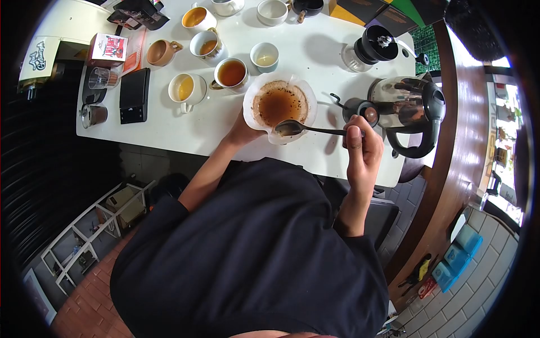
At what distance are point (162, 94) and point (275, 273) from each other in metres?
0.55

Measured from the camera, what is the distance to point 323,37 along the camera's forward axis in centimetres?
37.0

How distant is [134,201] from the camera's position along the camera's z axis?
1.31 metres

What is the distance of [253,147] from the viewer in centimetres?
46.6

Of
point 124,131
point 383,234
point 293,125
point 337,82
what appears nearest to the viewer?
point 293,125

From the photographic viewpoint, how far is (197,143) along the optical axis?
472 mm

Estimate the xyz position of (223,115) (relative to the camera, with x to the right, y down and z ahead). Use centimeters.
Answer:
(-11.2, -14.6, 45.0)

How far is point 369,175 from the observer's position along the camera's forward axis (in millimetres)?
207

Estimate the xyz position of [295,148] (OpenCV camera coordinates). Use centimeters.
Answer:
(8.7, -5.5, 46.5)

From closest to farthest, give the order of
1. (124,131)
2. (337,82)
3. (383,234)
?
(337,82) → (124,131) → (383,234)

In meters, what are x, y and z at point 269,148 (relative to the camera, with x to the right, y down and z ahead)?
(0.016, -0.055, 0.468)

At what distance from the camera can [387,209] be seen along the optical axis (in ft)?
2.07

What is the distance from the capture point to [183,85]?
419 mm

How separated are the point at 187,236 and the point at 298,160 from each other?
14.03 inches

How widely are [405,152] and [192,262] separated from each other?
19.67 inches

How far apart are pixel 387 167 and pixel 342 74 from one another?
32.5 centimetres

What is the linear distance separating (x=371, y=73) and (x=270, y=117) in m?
0.37

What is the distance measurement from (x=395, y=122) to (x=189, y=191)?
0.57 meters

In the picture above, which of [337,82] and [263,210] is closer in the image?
[263,210]

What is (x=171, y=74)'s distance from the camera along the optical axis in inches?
16.49

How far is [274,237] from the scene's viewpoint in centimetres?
21.0

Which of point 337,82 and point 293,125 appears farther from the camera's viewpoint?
point 337,82
